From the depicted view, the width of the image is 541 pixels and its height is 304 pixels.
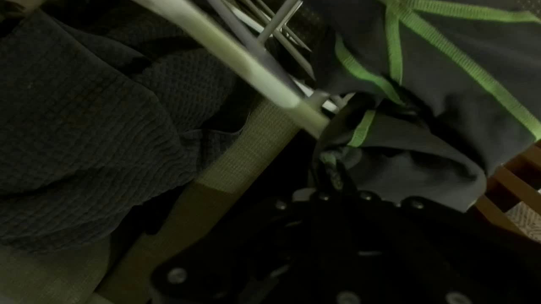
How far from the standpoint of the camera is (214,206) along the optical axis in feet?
2.174

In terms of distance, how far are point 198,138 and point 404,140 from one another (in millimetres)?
475

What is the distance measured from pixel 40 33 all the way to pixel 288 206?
0.457 m

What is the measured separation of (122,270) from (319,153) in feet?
2.501

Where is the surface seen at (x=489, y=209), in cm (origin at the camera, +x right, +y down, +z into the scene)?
(39.6, 10.4, 56.6)

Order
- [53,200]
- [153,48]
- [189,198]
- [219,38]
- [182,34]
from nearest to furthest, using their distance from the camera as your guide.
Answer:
[219,38]
[53,200]
[153,48]
[182,34]
[189,198]

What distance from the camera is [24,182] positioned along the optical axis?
429 mm

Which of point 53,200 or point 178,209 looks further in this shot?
point 178,209

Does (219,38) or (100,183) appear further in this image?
(100,183)

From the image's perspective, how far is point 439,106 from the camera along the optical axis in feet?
0.627

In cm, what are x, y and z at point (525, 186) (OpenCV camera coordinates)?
(44.4, 6.0, 54.6)

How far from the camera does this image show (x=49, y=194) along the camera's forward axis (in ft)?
1.447

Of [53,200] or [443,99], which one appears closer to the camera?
[443,99]

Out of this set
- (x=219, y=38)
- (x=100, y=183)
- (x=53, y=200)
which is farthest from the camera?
(x=100, y=183)

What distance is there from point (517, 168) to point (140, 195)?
27.87 inches

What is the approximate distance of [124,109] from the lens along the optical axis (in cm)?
44.2

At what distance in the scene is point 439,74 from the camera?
0.177m

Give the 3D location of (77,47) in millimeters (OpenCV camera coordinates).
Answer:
(-266, -145, 424)

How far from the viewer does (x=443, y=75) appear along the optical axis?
0.177 m

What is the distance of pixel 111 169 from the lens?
491mm

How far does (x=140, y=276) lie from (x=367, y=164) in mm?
756

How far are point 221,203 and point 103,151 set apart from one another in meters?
0.272

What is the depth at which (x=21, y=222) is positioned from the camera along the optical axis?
43.5 centimetres
